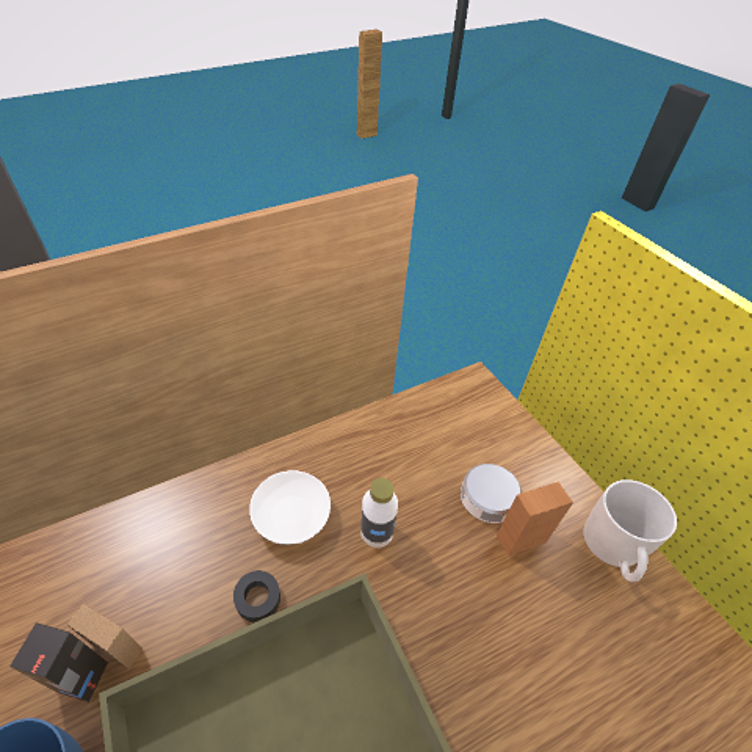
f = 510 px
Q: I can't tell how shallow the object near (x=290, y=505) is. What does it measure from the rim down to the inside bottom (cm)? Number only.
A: 2.7
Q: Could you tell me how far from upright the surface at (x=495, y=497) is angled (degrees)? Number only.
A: 90
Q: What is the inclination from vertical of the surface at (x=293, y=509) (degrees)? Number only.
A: 90
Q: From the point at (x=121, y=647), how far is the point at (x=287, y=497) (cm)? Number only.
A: 28.5
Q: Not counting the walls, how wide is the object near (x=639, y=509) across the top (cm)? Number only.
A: 8.3
